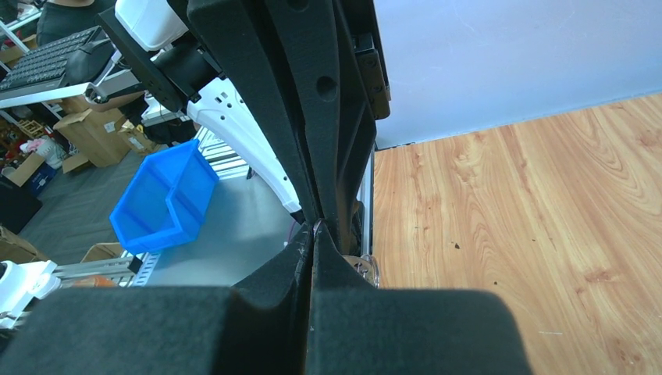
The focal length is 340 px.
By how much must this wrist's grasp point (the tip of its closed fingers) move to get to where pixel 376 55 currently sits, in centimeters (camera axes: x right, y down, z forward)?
(2.8, -7.8, 0.1)

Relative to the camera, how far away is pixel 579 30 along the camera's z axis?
0.564 metres

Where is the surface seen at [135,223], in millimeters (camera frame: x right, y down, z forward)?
(-420, 83, 727)

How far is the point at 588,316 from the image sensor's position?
14.85 inches

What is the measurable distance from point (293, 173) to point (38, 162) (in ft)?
14.511

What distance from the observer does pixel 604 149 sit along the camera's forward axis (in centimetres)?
52.1

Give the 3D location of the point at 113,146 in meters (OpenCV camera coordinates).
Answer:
(-2.071, -0.377, 3.218)

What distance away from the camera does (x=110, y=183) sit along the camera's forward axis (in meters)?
3.042

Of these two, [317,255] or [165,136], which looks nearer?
[317,255]

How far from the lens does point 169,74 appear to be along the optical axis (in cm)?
39.4

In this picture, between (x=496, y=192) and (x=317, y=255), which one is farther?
(x=496, y=192)

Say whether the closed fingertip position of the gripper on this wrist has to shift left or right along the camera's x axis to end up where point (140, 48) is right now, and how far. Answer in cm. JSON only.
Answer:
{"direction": "left", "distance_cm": 20.3}

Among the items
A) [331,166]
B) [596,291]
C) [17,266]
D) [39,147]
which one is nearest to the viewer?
[331,166]

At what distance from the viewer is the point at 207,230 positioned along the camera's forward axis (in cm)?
72.6

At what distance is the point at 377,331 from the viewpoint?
31mm

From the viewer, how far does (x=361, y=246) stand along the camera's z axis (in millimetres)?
554

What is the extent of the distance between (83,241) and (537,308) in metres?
2.961

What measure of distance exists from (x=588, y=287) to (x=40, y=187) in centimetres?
451.0

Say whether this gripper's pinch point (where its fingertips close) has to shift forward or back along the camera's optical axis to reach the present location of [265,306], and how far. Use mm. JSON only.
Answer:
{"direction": "back", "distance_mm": 107}

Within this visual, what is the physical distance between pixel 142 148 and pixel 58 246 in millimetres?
1065

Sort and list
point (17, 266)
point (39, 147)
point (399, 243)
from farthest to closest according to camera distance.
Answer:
point (39, 147) > point (17, 266) > point (399, 243)

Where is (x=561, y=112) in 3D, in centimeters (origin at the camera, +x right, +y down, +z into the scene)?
(42.4, -13.2, 60.4)

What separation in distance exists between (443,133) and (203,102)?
522 millimetres

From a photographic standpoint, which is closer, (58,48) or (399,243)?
(399,243)

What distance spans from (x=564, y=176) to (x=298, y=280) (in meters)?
0.568

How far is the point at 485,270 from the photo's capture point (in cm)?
45.5

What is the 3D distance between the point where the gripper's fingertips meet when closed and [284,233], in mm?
501
